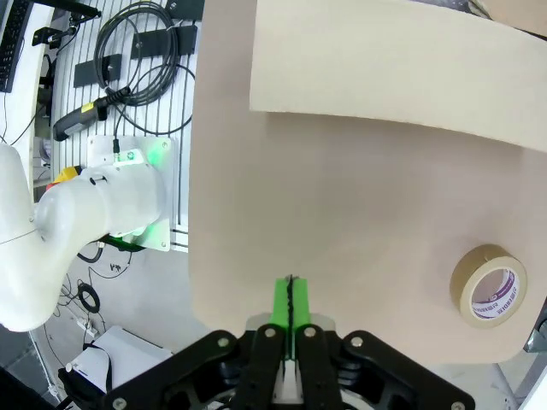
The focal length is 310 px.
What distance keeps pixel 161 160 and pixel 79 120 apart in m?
0.232

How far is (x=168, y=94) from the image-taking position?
554mm

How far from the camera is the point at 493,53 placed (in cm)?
20.9

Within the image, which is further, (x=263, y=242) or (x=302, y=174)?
(x=263, y=242)

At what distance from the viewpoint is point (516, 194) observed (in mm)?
334

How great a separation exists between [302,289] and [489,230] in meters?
0.366

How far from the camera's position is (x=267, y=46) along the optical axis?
0.837ft

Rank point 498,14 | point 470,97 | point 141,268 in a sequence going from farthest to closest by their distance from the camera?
point 141,268 > point 498,14 > point 470,97

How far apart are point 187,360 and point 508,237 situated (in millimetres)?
454

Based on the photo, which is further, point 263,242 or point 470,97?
point 263,242

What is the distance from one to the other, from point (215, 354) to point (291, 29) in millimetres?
263

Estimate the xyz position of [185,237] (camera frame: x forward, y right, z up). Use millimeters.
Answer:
(630, -190, -50)

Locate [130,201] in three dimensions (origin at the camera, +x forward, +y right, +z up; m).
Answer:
(0.496, -0.253, 0.021)

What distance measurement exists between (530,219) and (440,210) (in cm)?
15.8

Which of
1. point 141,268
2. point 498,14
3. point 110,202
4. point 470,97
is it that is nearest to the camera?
point 470,97

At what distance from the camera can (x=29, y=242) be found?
0.290 metres

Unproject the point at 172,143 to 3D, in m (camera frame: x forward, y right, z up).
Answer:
(0.578, -0.205, 0.141)

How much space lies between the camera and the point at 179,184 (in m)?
0.599

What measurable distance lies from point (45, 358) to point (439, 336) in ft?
10.399

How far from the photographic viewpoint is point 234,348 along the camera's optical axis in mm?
101

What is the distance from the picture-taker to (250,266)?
454mm

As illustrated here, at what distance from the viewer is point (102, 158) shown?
60.3cm
